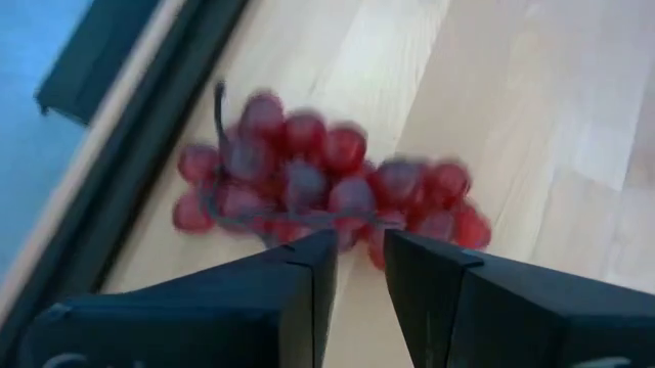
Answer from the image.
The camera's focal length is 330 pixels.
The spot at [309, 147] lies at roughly 13.5 cm from the camera.
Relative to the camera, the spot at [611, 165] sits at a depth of 20.3 cm.
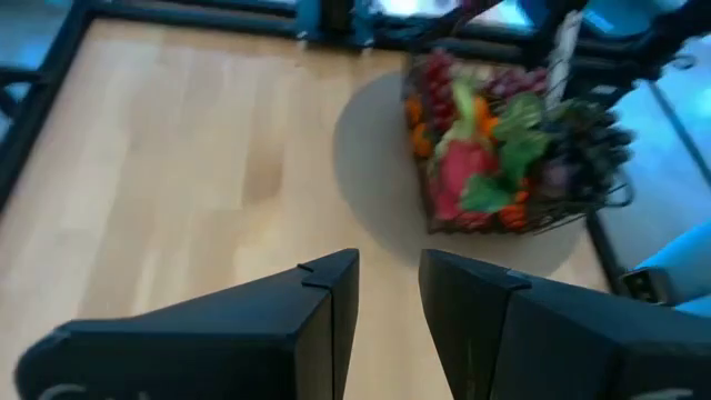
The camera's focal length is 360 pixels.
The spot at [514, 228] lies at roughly 46.1 cm from the camera.
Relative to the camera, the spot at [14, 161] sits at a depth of 40.0 cm.
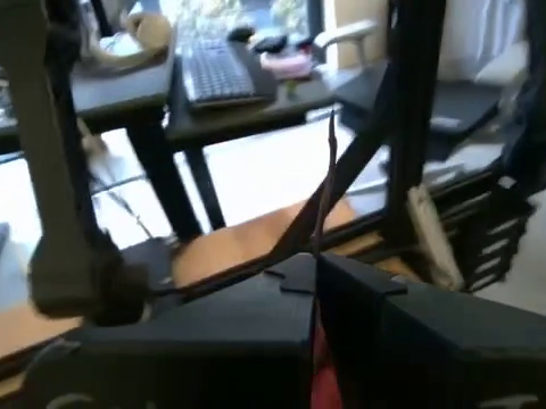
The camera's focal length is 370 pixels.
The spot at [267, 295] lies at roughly 6.6 cm from the camera.
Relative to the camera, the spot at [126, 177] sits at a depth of 214.4 cm.
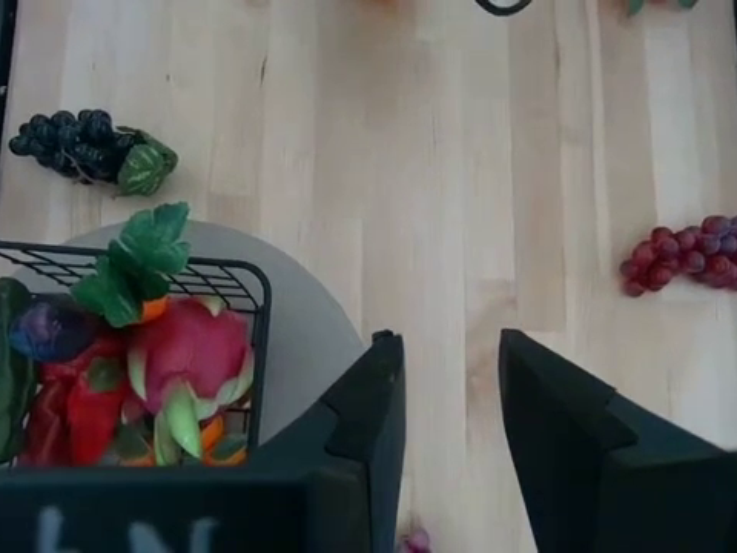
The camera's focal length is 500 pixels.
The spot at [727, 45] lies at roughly 48.7 cm from the camera.
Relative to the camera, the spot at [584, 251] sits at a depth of 45.7 cm.
